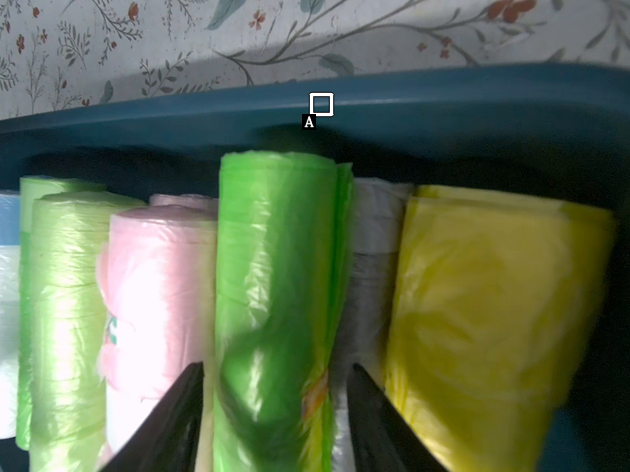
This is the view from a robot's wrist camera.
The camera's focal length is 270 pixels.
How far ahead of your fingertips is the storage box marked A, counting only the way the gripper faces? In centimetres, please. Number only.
2.3
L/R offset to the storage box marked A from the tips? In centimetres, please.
right by 1.2
